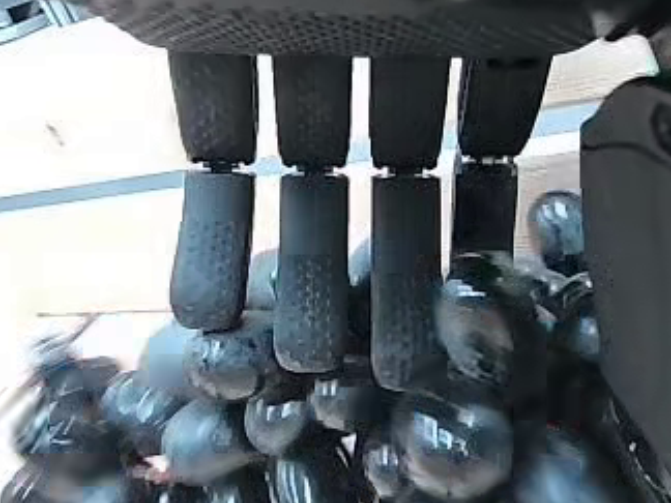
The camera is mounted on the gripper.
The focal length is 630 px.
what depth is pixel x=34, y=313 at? 33.1 cm
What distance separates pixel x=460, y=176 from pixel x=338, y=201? 2.8 cm
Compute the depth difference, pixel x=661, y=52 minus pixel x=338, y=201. -6.7 cm
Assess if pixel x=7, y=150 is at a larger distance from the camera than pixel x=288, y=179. Yep
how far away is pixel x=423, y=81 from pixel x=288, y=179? 3.3 cm
